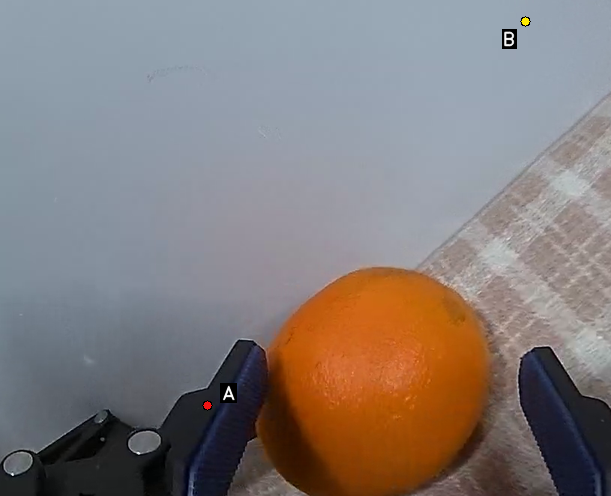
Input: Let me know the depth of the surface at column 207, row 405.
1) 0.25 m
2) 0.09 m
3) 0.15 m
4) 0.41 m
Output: 2
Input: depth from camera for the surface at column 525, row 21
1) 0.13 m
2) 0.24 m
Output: 1
